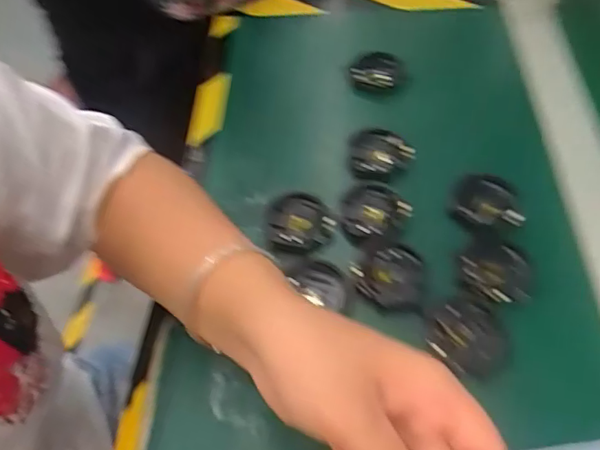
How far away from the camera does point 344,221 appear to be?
1.295 ft

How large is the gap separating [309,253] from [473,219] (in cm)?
12.3

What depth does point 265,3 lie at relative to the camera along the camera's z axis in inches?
22.14

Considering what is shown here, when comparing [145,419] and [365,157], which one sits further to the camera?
[365,157]

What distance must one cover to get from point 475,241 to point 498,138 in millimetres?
210

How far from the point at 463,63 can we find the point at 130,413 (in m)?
0.42

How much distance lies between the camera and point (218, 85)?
50.0 centimetres

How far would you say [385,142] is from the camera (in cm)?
43.5

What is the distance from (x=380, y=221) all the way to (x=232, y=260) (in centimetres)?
14.6

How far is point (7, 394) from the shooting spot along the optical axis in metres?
0.28

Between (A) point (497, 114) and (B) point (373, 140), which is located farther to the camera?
(A) point (497, 114)

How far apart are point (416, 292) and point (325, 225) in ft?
0.26

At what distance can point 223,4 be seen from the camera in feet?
1.83

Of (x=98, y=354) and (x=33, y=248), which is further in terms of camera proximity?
(x=98, y=354)

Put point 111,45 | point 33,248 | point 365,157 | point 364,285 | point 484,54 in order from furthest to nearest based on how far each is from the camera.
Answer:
point 111,45 → point 484,54 → point 365,157 → point 364,285 → point 33,248

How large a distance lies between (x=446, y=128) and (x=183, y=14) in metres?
0.30

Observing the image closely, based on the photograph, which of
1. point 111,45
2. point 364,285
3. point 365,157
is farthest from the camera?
point 111,45

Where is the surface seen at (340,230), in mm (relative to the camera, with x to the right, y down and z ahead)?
(30, 4, 391)

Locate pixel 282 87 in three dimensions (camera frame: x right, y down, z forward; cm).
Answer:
(-1.8, -14.2, 54.6)

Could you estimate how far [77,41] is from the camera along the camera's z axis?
0.75 metres

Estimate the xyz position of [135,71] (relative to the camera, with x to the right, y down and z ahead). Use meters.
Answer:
(-0.237, -0.221, 0.760)

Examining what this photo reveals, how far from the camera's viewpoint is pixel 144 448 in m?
0.32

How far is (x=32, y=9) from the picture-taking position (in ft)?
2.31
